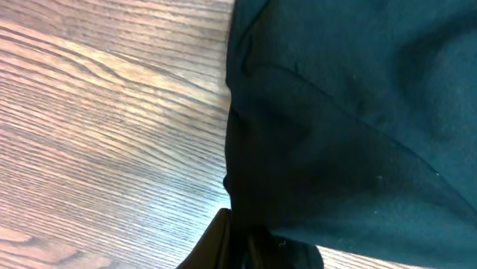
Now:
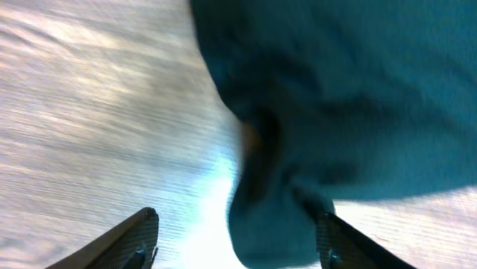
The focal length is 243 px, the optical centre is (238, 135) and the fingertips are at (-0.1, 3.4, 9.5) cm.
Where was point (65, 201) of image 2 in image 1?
[95, 211]
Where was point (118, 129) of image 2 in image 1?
[153, 154]
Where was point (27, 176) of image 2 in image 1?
[68, 185]
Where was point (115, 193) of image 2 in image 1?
[140, 210]
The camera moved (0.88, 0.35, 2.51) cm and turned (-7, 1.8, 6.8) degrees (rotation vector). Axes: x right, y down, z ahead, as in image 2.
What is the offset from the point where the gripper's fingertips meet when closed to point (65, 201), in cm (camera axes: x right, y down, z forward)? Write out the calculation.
Match in image 1: (95, 211)
Lens distortion: small
Without the rotation = (95, 211) rotated by (7, -1.8, -6.8) degrees = (98, 197)
Shift in x = 98 − 65 = 33 px
Pixels from centre = 98 − 238 = -140 px
Depth = (focal length × move right − pixels from centre × move ahead) / shift = (243 × 0.88 − (-140) × 2.51) / 33 = (213.84 − (-351.4)) / 33 = 565.24 / 33 = 17.1 cm
Right of the camera = (x − centre x) × depth / focal length = (65 − 238) × 17.1 / 243 = -12.2 cm
Down from the camera = (y − centre y) × depth / focal length = (201 − 135) × 17.1 / 243 = 4.6 cm
Offset = (right, down, depth) − fingertips = (-12.2, 4.6, 17.1) − (-0.1, 3.4, 9.5) = (-12.1, 1.2, 7.6) cm
Would the fingertips close on that exact spot? no
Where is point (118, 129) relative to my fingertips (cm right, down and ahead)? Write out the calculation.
Match in image 1: (153, 154)
Lens distortion: small
Without the rotation = (153, 154) rotated by (7, -1.8, -6.8) degrees = (146, 135)
Shift in x = 146 − 118 = 28 px
Pixels from centre = 146 − 238 = -92 px
Depth = (focal length × move right − pixels from centre × move ahead) / shift = (243 × 0.88 − (-92) × 2.51) / 28 = (213.84 − (-230.92)) / 28 = 444.76 / 28 = 15.9 cm
Right of the camera = (x − centre x) × depth / focal length = (118 − 238) × 15.9 / 243 = -7.9 cm
Down from the camera = (y − centre y) × depth / focal length = (129 − 135) × 15.9 / 243 = -0.4 cm
Offset = (right, down, depth) − fingertips = (-7.9, -0.4, 15.9) − (-0.1, 3.4, 9.5) = (-7.8, -3.8, 6.4) cm
Would the fingertips close on that exact spot? no
